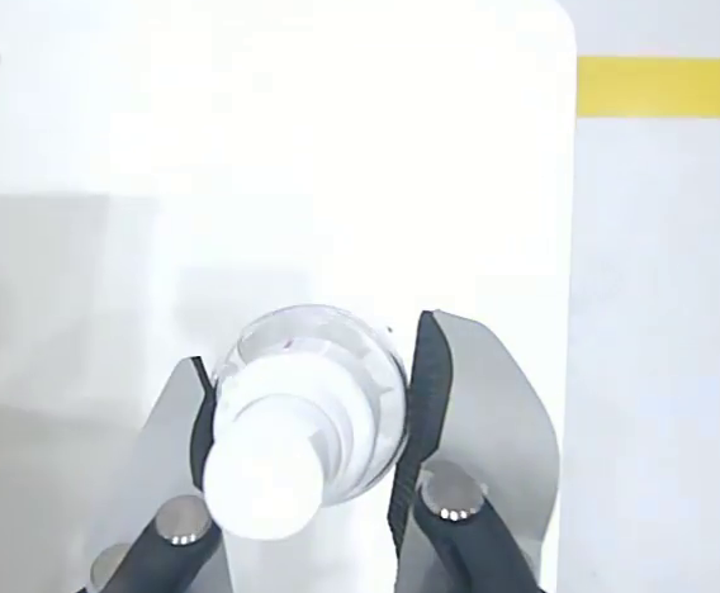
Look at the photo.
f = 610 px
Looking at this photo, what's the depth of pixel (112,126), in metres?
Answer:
0.317 metres.
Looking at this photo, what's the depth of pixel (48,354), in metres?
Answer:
0.299 metres.
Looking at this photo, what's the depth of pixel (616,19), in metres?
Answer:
1.006 metres.
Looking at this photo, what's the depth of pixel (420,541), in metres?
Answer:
0.082 metres.
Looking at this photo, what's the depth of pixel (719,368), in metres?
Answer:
0.903 metres.
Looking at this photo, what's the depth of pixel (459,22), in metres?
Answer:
0.336 metres.
